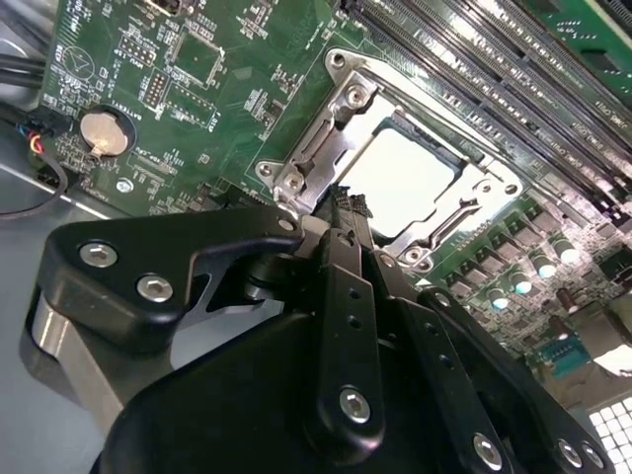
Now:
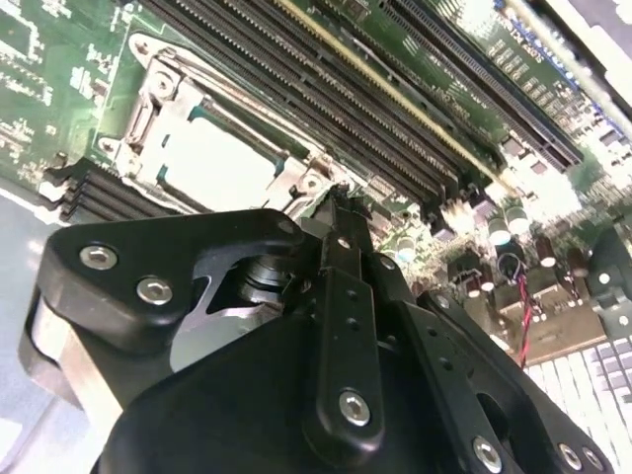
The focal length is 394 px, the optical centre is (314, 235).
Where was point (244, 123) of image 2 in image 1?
[432, 132]
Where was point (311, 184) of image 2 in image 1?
[485, 189]
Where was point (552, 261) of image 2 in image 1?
out of view
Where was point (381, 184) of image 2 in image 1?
[548, 184]
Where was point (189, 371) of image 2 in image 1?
on the gripper
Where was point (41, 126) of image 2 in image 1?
[195, 156]
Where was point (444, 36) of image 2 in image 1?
out of view
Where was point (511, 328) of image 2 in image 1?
out of view
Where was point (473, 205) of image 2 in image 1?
out of view
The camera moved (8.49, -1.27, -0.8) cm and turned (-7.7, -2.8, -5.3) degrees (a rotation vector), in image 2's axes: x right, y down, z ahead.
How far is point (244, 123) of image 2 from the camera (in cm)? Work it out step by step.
Match in image 1: (432, 132)
Lens distortion: small
With the camera's turn undone = (432, 132) rotated by (7.7, 2.8, 5.3) degrees = (471, 84)
Disparity in x = 471 - 244 = 227 px
Pixels from centre = 471 - 314 = 157 px
Depth = (focal length * move right - pixels from centre * move ahead) / disparity = (394 * 8.49 - 157 * (-0.8)) / 227 = (3345.06 - (-125.6)) / 227 = 3470.66 / 227 = 15.3 cm
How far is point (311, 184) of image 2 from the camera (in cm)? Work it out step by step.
Match in image 1: (485, 189)
Lens distortion: small
With the camera's turn undone = (485, 189) rotated by (7.7, 2.8, 5.3) degrees = (519, 150)
Disparity in x = 519 - 311 = 208 px
Pixels from centre = 519 - 314 = 205 px
Depth = (focal length * move right - pixels from centre * move ahead) / disparity = (394 * 8.49 - 205 * (-0.8)) / 208 = (3345.06 - (-164)) / 208 = 3509.06 / 208 = 16.9 cm
